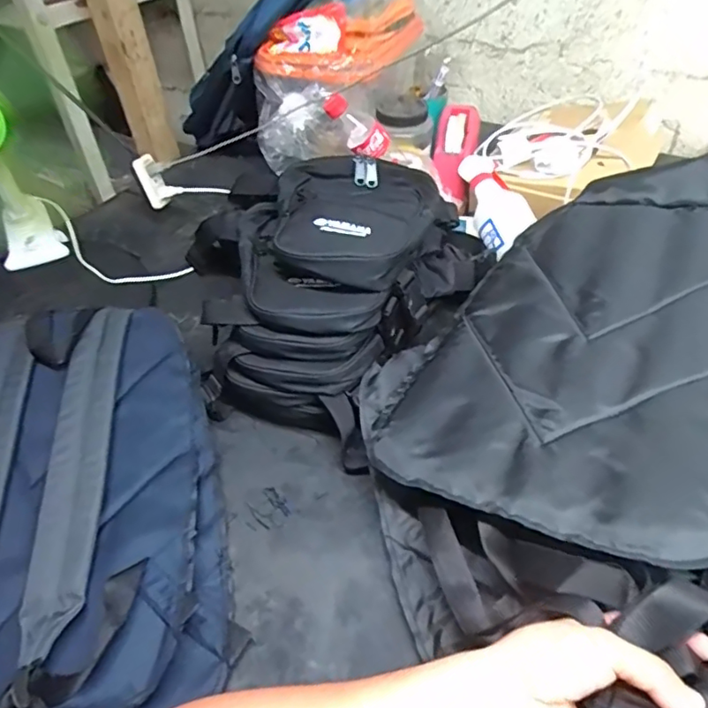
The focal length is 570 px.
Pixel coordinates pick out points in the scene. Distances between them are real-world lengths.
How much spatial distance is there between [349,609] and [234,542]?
5.15 inches

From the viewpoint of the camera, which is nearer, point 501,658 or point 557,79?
point 501,658

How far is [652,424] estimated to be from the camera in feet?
1.486

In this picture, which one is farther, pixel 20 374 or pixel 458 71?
pixel 458 71

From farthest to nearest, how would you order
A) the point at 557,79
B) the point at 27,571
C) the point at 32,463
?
the point at 557,79 → the point at 32,463 → the point at 27,571

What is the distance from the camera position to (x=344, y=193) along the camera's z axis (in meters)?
0.712

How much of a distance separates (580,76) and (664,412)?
861mm

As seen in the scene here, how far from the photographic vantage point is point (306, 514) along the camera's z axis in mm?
564

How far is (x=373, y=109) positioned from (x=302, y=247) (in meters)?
0.464

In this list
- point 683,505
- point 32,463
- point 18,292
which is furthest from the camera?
point 18,292

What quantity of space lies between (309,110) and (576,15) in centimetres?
56.1

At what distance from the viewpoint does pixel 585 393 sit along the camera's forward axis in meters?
0.497

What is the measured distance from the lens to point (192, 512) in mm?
523

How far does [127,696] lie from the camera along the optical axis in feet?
1.401

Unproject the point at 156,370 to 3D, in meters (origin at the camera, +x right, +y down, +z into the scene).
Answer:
(-0.223, 0.018, 0.643)

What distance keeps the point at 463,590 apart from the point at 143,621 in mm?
252

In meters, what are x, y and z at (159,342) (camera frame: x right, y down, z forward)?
(-0.227, -0.013, 0.665)

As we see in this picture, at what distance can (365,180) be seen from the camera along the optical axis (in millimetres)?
723

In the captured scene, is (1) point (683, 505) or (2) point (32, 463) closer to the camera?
(1) point (683, 505)

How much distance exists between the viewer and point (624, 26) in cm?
99.0

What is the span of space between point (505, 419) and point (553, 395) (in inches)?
2.00

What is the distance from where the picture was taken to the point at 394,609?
47.8cm

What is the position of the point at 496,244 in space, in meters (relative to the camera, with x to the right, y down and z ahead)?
(0.197, -0.152, 0.777)
